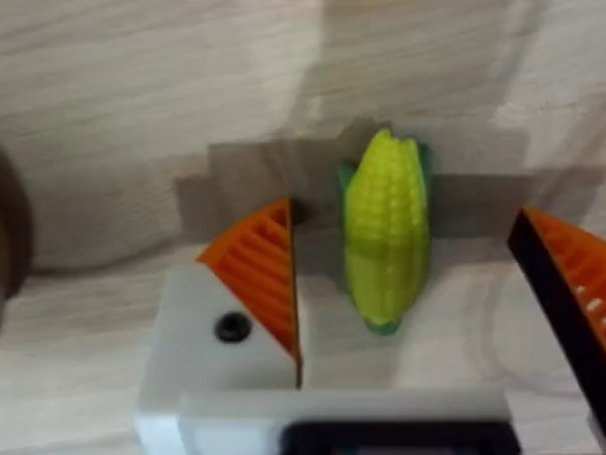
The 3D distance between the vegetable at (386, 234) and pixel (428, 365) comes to 9.5 centimeters.
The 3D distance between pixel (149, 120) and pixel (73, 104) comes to 2.6 centimeters.
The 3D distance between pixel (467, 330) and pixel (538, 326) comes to 3.6 centimeters.
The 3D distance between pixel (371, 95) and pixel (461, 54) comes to 3.5 centimeters.
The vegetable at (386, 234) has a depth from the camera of 18.4 centimeters.
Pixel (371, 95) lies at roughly 17.1 centimeters from the camera.
